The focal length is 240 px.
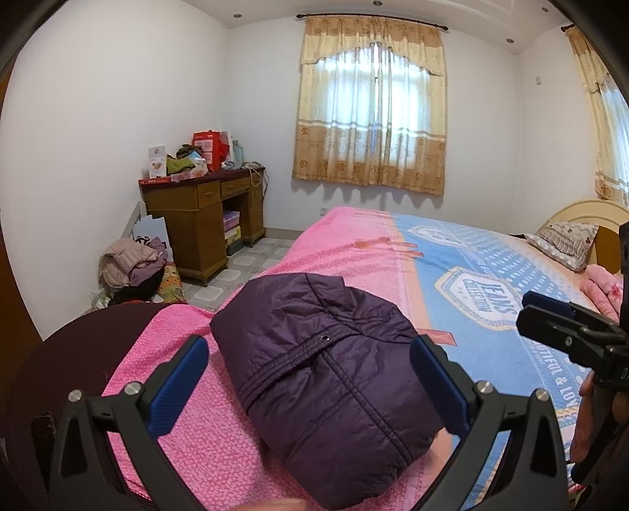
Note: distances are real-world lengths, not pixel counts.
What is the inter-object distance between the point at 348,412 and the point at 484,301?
603 mm

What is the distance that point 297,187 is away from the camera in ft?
7.103

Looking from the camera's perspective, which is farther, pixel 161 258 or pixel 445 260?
pixel 161 258

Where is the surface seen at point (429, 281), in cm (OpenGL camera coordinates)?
(34.0, -3.3, -61.4)

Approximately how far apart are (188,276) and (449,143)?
2.381m

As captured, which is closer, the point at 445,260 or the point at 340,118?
the point at 445,260

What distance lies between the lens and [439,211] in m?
1.929

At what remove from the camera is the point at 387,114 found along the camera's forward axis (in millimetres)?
1676

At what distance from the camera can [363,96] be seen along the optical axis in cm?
166.0

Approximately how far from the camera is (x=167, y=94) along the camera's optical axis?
4.160ft

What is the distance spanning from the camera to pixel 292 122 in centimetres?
191.6

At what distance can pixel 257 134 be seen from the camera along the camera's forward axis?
6.637ft

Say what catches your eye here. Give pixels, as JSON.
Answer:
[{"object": "purple padded jacket", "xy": [328, 370]}]

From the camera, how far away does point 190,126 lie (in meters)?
1.659

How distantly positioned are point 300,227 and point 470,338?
204.2cm

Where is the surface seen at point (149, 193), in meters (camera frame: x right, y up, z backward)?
(-1.042, 0.504, -1.299)

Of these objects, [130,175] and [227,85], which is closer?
[130,175]

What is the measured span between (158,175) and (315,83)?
5.028 ft
